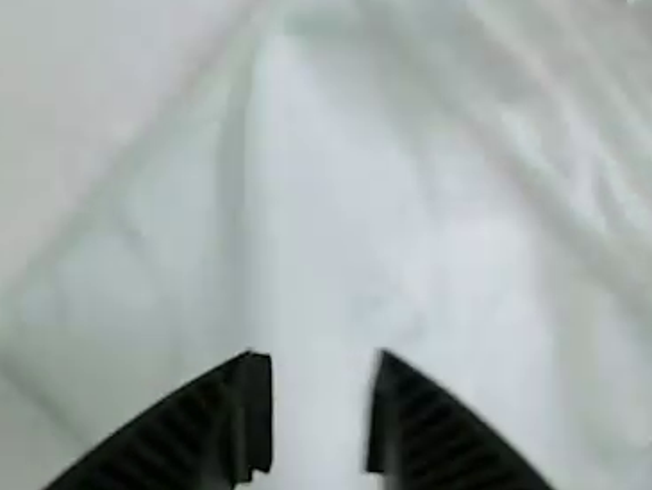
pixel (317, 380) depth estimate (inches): 8.7
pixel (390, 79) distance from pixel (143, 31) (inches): 2.5
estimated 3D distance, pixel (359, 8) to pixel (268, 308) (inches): 3.2
